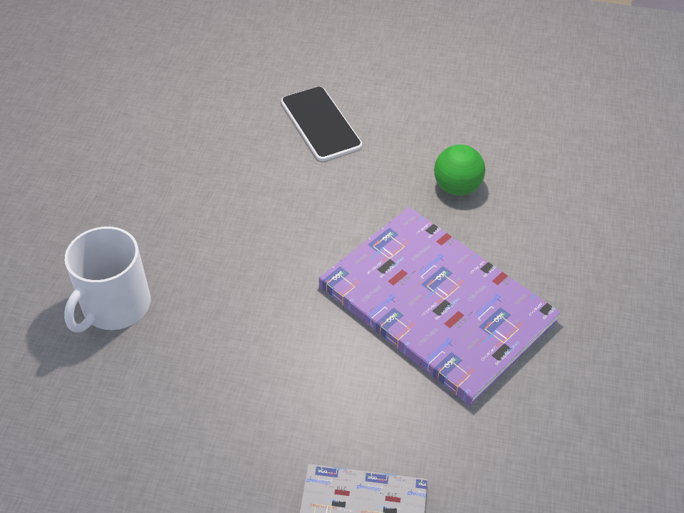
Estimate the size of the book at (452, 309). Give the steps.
Actual span ≈ 24.0 cm
Edge pixels: (366, 240), (516, 360)
Apparent span = √((516 - 366)² + (360 - 240)²) = 192 px
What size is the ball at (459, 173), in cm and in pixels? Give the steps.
Actual span ≈ 6.5 cm
Edge pixels: (459, 144), (459, 195)
Apparent span = 195 - 144 = 51 px
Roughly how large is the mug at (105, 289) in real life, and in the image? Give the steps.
Actual span ≈ 11.9 cm
Edge pixels: (101, 227), (109, 329)
Apparent span = √((109 - 101)² + (329 - 227)²) = 102 px
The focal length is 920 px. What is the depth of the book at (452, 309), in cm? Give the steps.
Distance from the camera = focal length · actual span / apparent span = 920 · 24.0 / 192 = 115.0 cm
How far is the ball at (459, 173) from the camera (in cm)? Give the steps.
Distance from the camera = focal length · actual span / apparent span = 920 · 6.5 / 51 = 117.3 cm
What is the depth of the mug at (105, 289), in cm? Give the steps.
Distance from the camera = focal length · actual span / apparent span = 920 · 11.9 / 102 = 107.3 cm
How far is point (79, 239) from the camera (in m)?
1.05
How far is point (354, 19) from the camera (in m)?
1.46
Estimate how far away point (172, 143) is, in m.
1.28
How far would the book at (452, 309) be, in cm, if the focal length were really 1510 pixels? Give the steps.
Distance from the camera = focal length · actual span / apparent span = 1510 · 24.0 / 192 = 188.8 cm
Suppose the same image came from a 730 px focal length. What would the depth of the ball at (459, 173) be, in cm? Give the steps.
Distance from the camera = focal length · actual span / apparent span = 730 · 6.5 / 51 = 93.0 cm
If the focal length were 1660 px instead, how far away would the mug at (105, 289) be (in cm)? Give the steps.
Distance from the camera = focal length · actual span / apparent span = 1660 · 11.9 / 102 = 193.7 cm
